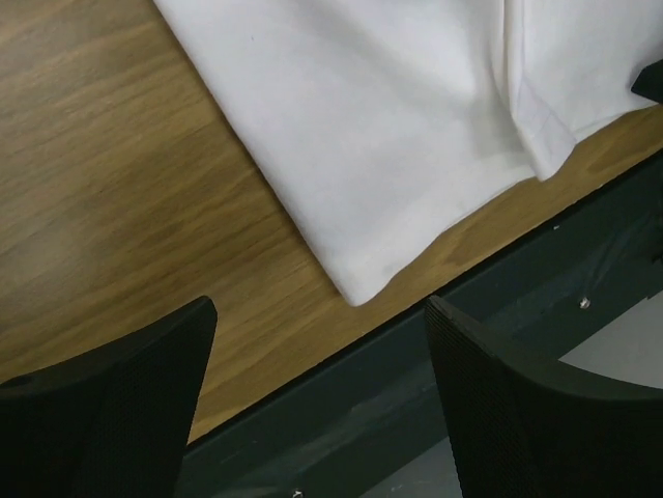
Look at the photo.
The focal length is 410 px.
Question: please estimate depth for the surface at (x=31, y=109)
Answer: ~5.2 in.

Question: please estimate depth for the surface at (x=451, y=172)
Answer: ~8.0 in.

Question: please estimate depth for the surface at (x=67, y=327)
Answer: ~6.5 in.

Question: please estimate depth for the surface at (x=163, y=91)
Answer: ~5.6 in.

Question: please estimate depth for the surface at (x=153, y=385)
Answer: ~4.0 in.

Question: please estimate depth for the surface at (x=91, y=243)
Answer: ~6.1 in.

